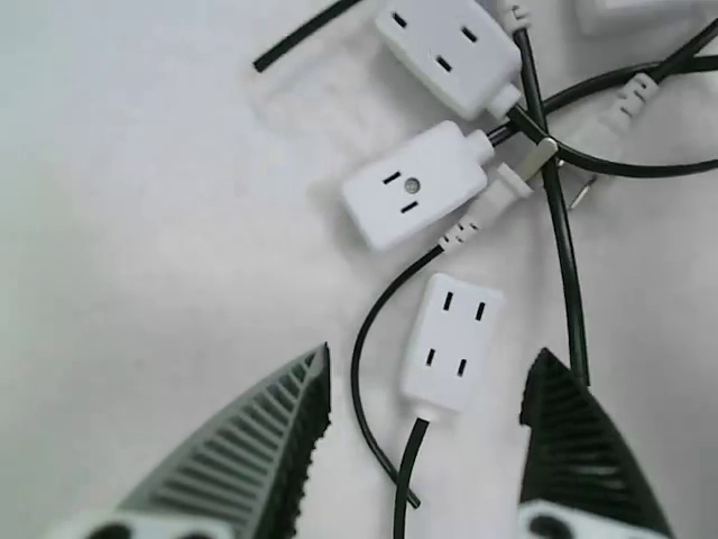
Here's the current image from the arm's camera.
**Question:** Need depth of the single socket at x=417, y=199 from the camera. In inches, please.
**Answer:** 7.1 in

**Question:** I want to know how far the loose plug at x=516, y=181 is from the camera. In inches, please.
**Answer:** 7.0 in

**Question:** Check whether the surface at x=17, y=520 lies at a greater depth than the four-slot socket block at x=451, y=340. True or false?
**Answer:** True

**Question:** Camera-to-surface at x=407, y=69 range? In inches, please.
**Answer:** 7.7 in

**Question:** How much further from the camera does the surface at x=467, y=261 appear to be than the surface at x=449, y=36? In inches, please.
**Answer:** 1.1 in

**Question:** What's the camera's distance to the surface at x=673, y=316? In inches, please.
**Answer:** 7.6 in

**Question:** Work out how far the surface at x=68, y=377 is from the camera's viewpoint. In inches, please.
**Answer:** 9.0 in

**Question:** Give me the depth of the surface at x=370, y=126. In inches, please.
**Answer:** 7.9 in

